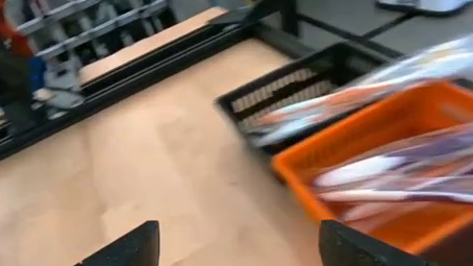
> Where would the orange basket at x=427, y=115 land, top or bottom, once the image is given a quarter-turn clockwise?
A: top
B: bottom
B
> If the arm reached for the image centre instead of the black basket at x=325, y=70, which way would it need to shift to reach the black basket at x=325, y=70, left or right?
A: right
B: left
A
